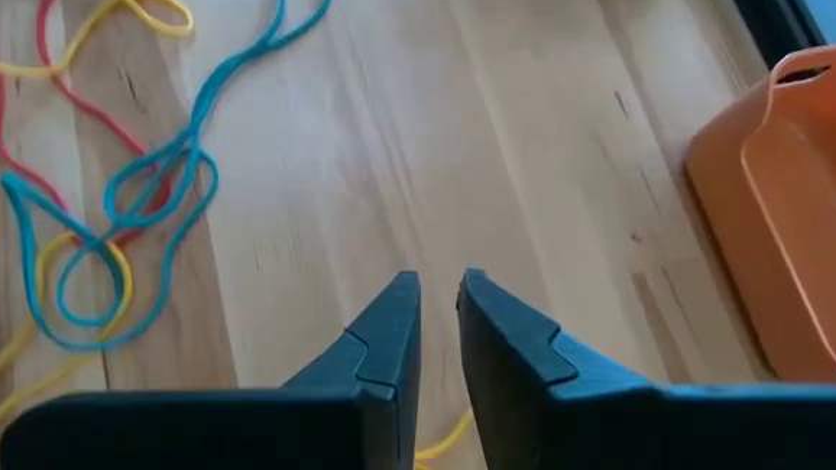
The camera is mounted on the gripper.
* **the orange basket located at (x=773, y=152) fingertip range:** 24 cm.
